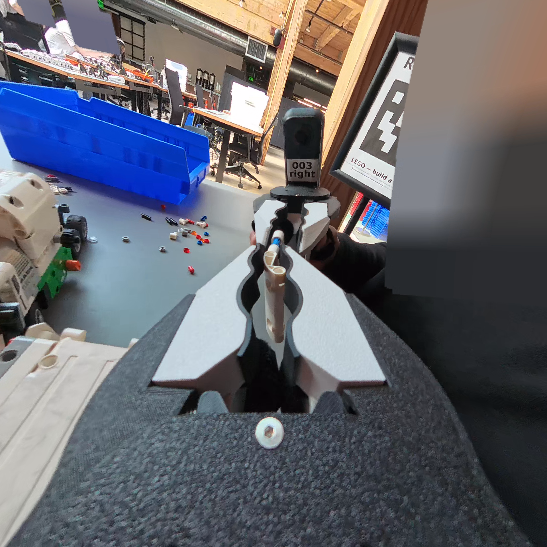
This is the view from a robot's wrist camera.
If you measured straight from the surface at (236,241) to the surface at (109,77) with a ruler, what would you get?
158.6 inches
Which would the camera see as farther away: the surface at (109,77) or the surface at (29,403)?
the surface at (109,77)
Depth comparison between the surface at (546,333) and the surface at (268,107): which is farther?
the surface at (268,107)
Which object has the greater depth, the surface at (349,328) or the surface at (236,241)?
the surface at (236,241)
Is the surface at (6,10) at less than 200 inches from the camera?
yes
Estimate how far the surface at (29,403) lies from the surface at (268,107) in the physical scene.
209.9 inches
